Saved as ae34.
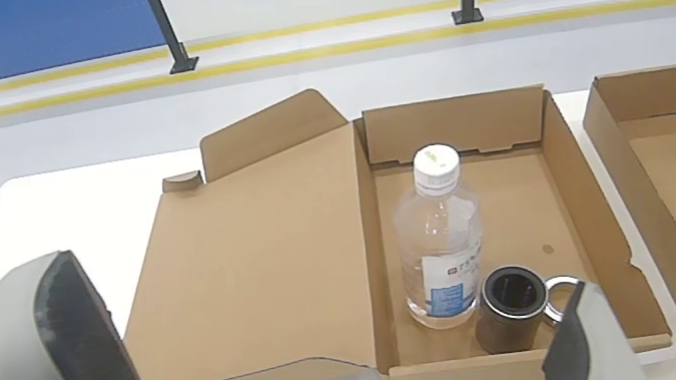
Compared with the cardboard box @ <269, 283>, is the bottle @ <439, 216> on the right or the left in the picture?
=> right
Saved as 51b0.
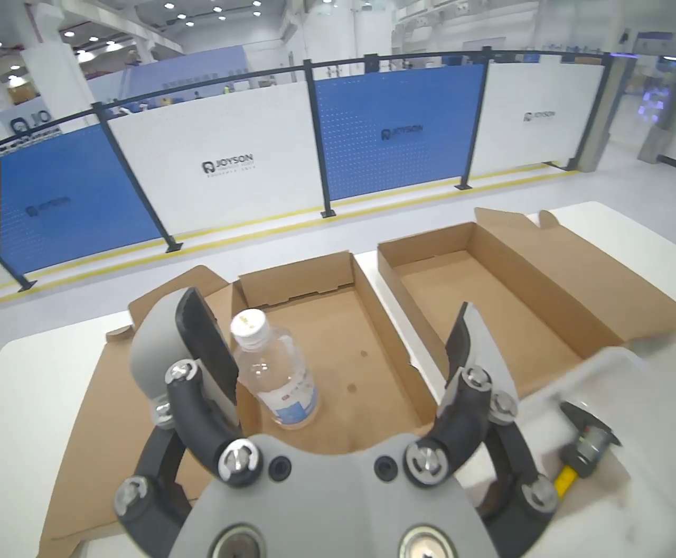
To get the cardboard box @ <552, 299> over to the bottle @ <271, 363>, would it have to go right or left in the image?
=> left
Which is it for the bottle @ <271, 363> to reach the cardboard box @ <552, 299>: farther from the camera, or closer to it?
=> farther
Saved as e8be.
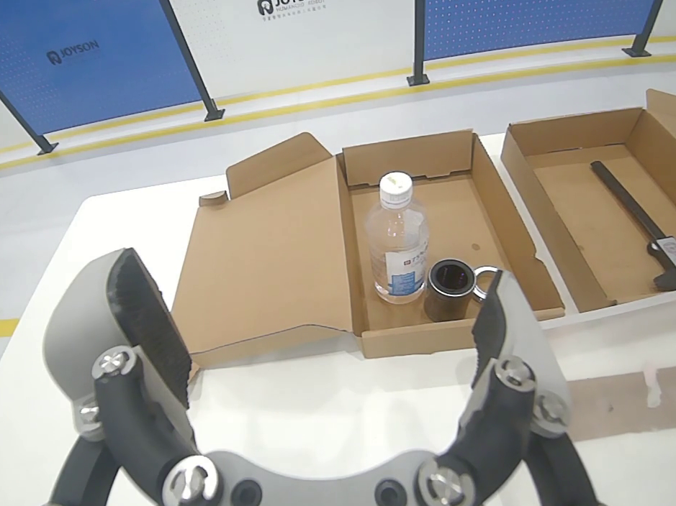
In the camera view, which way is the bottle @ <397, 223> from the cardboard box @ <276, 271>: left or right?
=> right
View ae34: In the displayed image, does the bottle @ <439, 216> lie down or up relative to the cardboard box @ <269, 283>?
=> up
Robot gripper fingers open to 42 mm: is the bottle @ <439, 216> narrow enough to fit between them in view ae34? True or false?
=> False.
